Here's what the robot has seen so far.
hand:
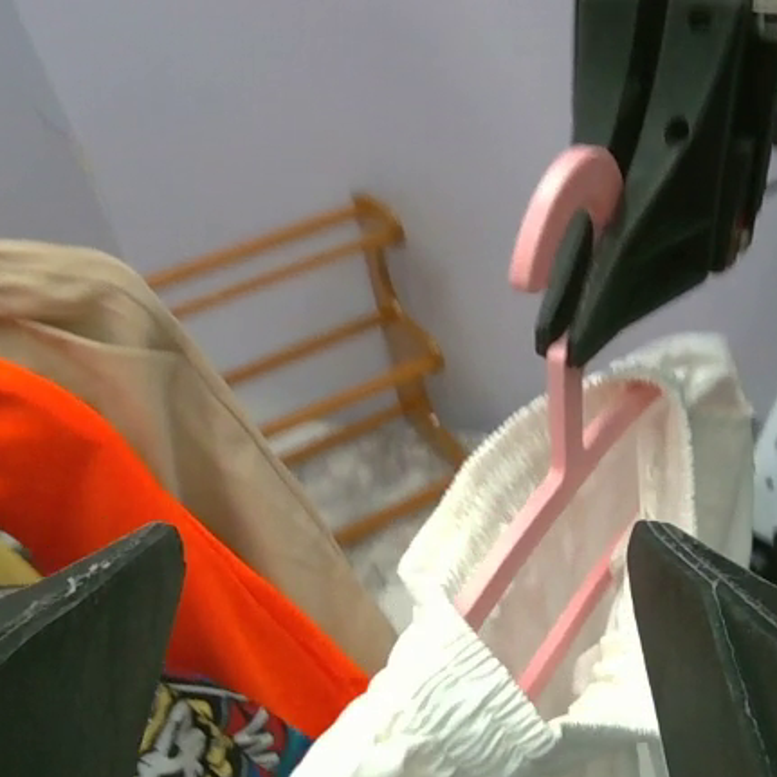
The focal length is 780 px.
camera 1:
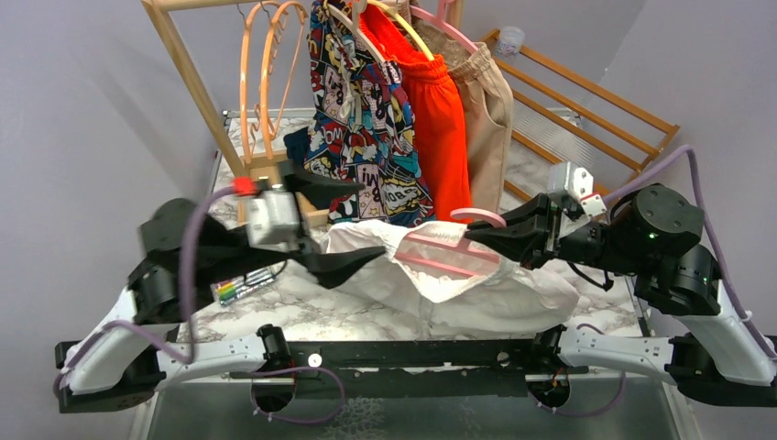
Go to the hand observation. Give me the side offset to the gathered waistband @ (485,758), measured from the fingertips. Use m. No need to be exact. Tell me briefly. 0.02 m right, roughly.
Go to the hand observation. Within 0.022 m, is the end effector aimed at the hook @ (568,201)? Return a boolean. False
